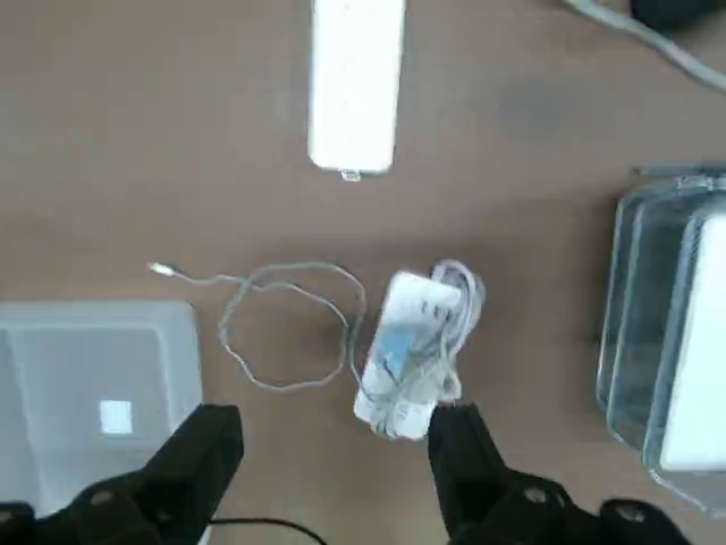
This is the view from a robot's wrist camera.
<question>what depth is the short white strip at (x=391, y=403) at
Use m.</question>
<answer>0.480 m</answer>
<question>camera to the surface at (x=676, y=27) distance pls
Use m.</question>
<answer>0.417 m</answer>
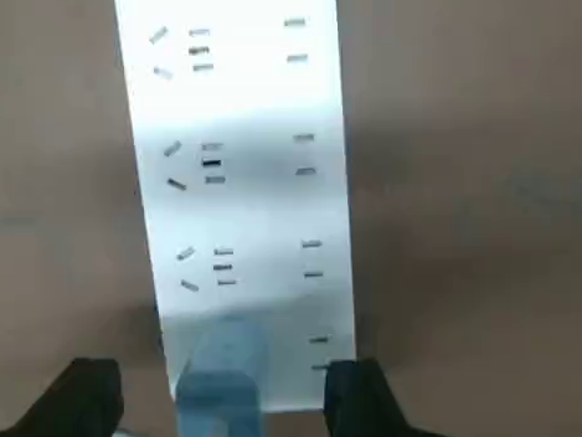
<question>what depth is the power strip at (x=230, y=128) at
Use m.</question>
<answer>0.182 m</answer>
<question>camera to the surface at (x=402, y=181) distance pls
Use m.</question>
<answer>0.212 m</answer>
